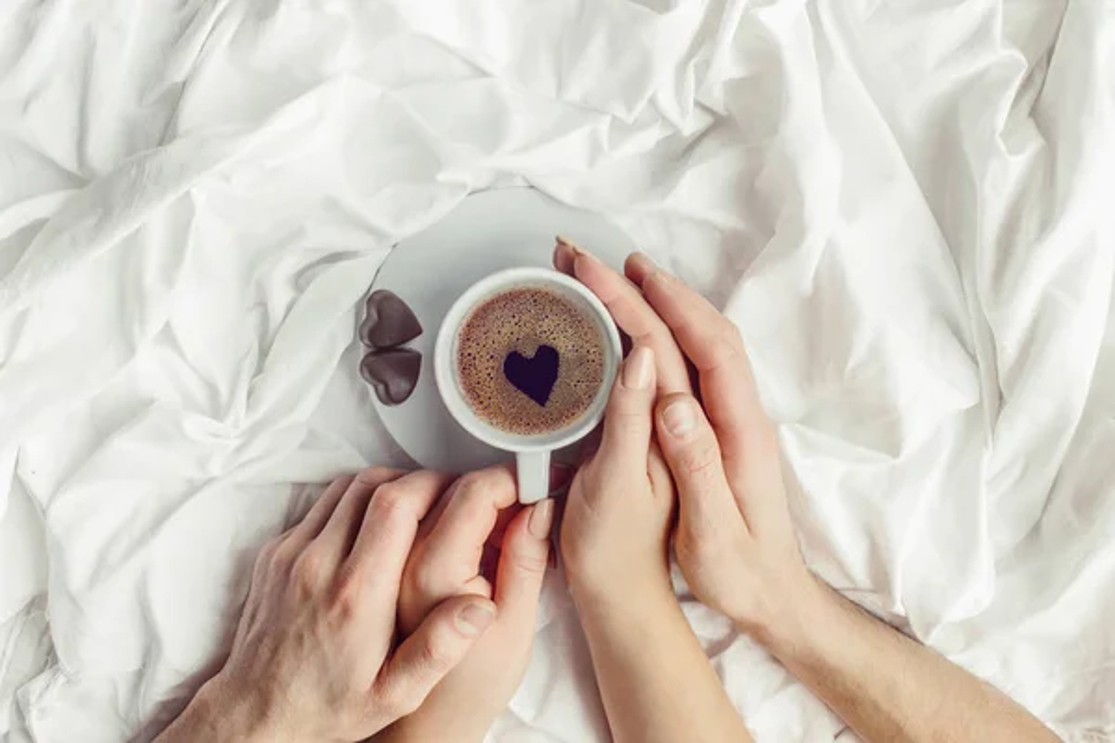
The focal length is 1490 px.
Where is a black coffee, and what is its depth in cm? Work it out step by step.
Location: (530, 361)
Endpoints: (458, 350), (603, 372)
Span in the image = √((603 − 458)² + (372 − 350)²) = 147 px
Physical span ≈ 7.0 cm
Depth = focal length × physical span ÷ span in the image = 1490 × 7.0 ÷ 147 = 71.0 cm
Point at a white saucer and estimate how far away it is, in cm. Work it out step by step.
Location: (450, 277)
Endpoints: (398, 441), (528, 188)
Span in the image = √((528 − 398)² + (441 − 188)²) = 284 px
Physical span ≈ 13.8 cm
Depth = focal length × physical span ÷ span in the image = 1490 × 13.8 ÷ 284 = 72.4 cm
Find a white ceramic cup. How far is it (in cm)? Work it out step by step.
Location: (504, 439)
Endpoints: (519, 268), (530, 502)
Span in the image = √((530 − 519)² + (502 − 268)²) = 234 px
Physical span ≈ 10.9 cm
Depth = focal length × physical span ÷ span in the image = 1490 × 10.9 ÷ 234 = 69.4 cm
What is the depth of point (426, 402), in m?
0.717
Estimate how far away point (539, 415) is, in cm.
70.1
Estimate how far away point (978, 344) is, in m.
0.711
